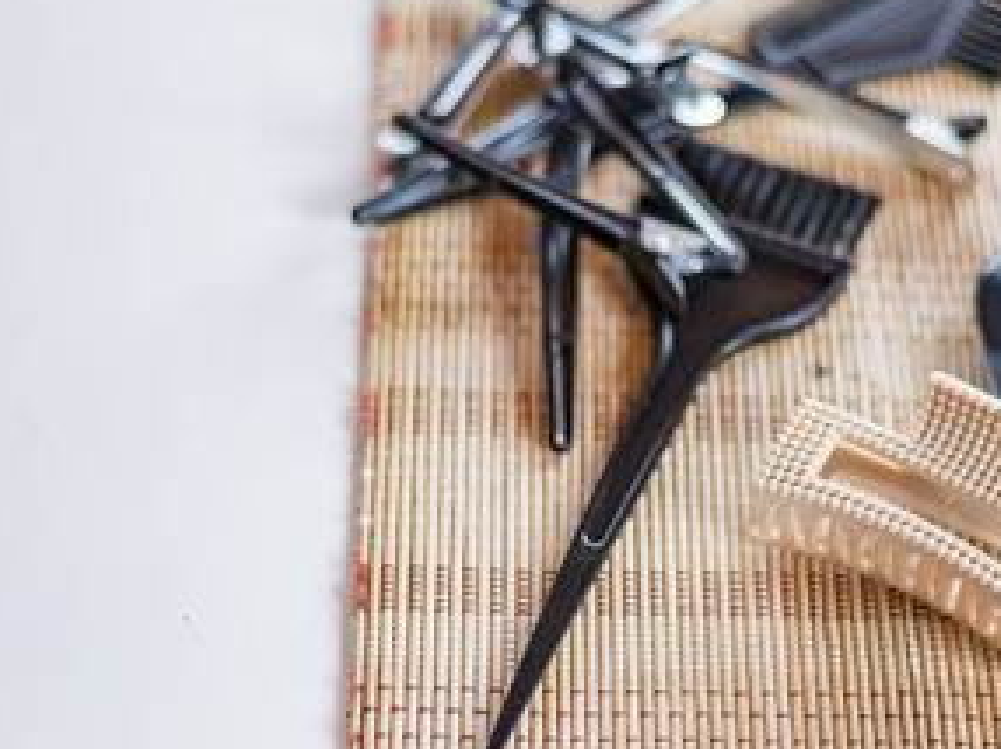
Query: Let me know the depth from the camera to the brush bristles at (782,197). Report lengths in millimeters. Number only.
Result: 847
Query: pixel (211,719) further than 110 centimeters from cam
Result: No
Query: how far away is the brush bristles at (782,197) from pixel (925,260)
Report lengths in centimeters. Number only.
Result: 4.5
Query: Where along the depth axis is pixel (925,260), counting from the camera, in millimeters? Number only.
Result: 843
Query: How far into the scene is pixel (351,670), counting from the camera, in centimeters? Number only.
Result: 77.1
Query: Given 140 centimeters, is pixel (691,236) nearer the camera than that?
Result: Yes
